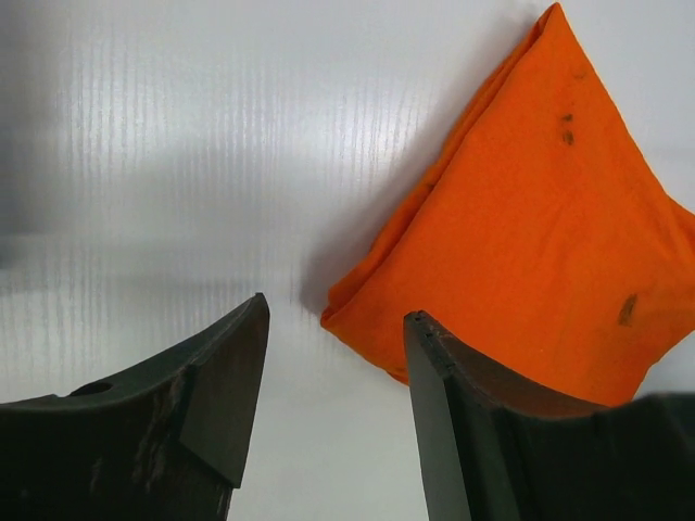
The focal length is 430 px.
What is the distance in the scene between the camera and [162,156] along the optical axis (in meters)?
0.183

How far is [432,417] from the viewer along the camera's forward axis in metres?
0.101

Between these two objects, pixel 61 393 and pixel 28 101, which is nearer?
pixel 28 101

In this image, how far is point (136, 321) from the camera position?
0.636ft

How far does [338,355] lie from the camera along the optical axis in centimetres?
23.3

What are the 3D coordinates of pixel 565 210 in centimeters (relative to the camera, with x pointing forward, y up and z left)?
(24.9, 3.0, -12.9)

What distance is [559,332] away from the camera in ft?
0.885

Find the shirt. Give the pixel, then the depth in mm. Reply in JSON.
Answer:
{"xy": [531, 229], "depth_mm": 242}

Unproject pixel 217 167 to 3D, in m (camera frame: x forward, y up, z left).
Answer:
(0.191, 0.042, 0.058)

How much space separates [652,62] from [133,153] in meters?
0.306

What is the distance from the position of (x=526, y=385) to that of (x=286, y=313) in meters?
0.153

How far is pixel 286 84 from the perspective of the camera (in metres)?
0.193

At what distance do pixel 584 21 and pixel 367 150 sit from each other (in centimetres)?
15.3

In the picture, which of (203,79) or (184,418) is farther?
(203,79)

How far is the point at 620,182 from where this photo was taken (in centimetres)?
25.8

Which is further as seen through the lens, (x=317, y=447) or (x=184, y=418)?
(x=317, y=447)

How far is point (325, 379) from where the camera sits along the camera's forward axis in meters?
0.233

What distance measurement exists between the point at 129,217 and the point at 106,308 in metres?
0.043
